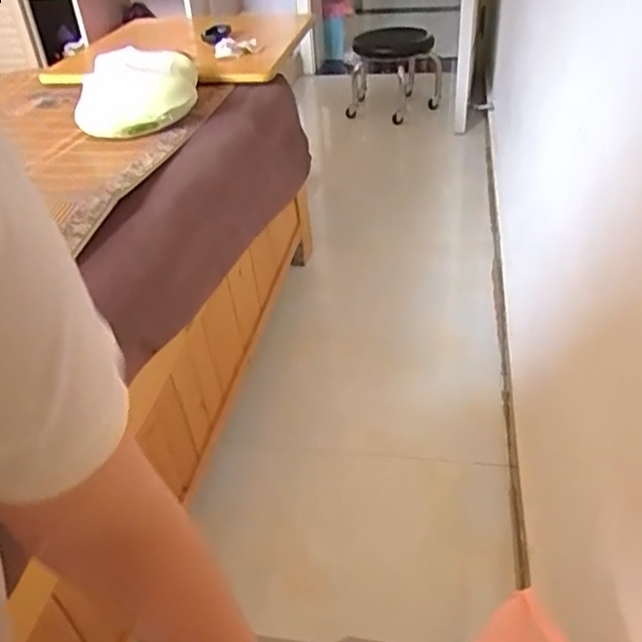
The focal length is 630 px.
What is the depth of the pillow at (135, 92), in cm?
122.3
